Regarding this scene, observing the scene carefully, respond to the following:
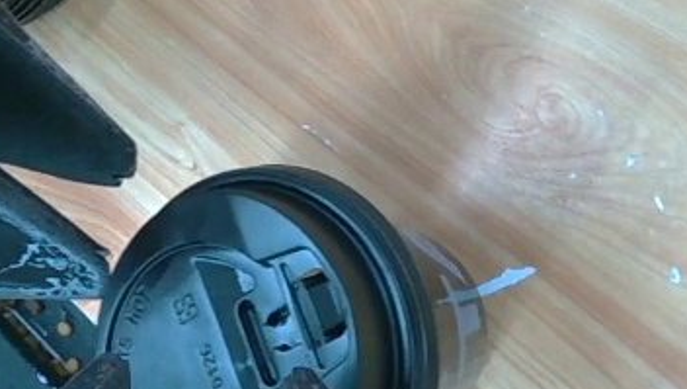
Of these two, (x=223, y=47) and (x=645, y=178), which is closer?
(x=645, y=178)

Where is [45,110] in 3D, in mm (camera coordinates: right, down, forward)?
(-74, -21, 202)

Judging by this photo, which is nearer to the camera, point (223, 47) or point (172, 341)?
point (172, 341)

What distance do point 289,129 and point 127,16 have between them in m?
0.089

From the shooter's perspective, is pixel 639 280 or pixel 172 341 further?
pixel 639 280

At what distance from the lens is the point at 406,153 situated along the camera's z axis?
284 millimetres

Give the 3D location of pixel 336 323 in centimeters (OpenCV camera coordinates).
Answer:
(-0.2, 2.7, 17.3)

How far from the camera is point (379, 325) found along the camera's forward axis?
17.5cm

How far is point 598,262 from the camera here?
258 mm

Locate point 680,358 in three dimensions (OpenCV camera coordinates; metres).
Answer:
(0.094, 0.047, 0.247)

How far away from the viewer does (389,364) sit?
174 mm

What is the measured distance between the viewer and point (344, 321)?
17.1cm

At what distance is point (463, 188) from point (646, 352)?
2.87 inches

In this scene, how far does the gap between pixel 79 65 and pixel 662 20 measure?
220 millimetres

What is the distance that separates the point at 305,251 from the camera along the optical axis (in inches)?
6.94

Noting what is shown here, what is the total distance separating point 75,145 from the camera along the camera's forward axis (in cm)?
20.9

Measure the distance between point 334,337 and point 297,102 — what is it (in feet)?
0.475

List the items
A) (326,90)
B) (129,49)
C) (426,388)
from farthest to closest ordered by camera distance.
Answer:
1. (129,49)
2. (326,90)
3. (426,388)

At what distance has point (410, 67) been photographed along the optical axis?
0.285m

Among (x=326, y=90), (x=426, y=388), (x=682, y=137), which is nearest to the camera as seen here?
(x=426, y=388)

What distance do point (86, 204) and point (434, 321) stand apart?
20.5 centimetres

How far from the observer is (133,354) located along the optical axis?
19.6 cm
